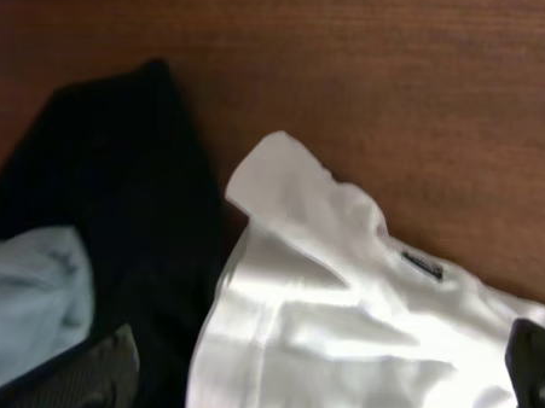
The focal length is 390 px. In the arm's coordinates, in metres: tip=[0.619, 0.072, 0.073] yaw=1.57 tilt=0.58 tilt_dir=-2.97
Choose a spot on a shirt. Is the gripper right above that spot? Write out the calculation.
Shirt: at (336, 337)
Where the gripper would land: (338, 307)
Error right in the image ≈ 0.000 m
Error up in the image ≈ -0.011 m
Image right, in the arm's axes = (cos(yaw), sin(yaw)) = (cos(1.57), sin(1.57)) = (0.001, 1.000)
Image up, in the arm's axes = (-sin(yaw), cos(yaw)) = (-1.000, 0.001)
Move = error right × image right + error up × image up = 0.000 × (0.001, 1.000) + (-0.011) × (-1.000, 0.001) = (0.011, 0.000) m
Target = tip + move = (0.619, 0.072) + (0.011, 0.000) = (0.630, 0.072) m
Distance to move = √(0.011² + 0.000²) = 0.011 m
Lined up (within 0.02 m)? 0.011 < 0.02, so yes
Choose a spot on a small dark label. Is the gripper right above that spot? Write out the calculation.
Small dark label: at (421, 266)
Where the gripper would land: (338, 307)
Error right in the image ≈ 0.032 m
Error up in the image ≈ 0.017 m
Image right, in the arm's axes = (cos(yaw), sin(yaw)) = (cos(1.57), sin(1.57)) = (0.001, 1.000)
Image up, in the arm's axes = (-sin(yaw), cos(yaw)) = (-1.000, 0.001)
Move = error right × image right + error up × image up = 0.032 × (0.001, 1.000) + 0.017 × (-1.000, 0.001) = (-0.017, 0.032) m
Target = tip + move = (0.619, 0.072) + (-0.017, 0.032) = (0.602, 0.104) m
Distance to move = √((-0.017)² + 0.032²) = 0.036 m
Lined up (within 0.02 m)? 0.036 ≥ 0.02, so no
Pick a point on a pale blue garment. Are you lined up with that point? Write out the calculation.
Pale blue garment: at (10, 301)
Where the gripper would land: (338, 307)
Error right in the image ≈ -0.112 m
Error up in the image ≈ 0.003 m
Image right, in the arm's axes = (cos(yaw), sin(yaw)) = (cos(1.57), sin(1.57)) = (0.001, 1.000)
Image up, in the arm's axes = (-sin(yaw), cos(yaw)) = (-1.000, 0.001)
Move = error right × image right + error up × image up = -0.112 × (0.001, 1.000) + 0.003 × (-1.000, 0.001) = (-0.003, -0.112) m
Target = tip + move = (0.619, 0.072) + (-0.003, -0.112) = (0.616, -0.040) m
Distance to move = √((-0.003)² + (-0.112)²) = 0.112 m
Lined up (within 0.02 m)? 0.112 ≥ 0.02, so no
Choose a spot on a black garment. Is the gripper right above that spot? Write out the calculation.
Black garment: at (108, 191)
Where the gripper would land: (338, 307)
Error right in the image ≈ -0.095 m
Error up in the image ≈ 0.045 m
Image right, in the arm's axes = (cos(yaw), sin(yaw)) = (cos(1.57), sin(1.57)) = (0.001, 1.000)
Image up, in the arm's axes = (-sin(yaw), cos(yaw)) = (-1.000, 0.001)
Move = error right × image right + error up × image up = -0.095 × (0.001, 1.000) + 0.045 × (-1.000, 0.001) = (-0.045, -0.095) m
Target = tip + move = (0.619, 0.072) + (-0.045, -0.095) = (0.574, -0.023) m
Distance to move = √((-0.045)² + (-0.095)²) = 0.105 m
Lined up (within 0.02 m)? 0.105 ≥ 0.02, so no
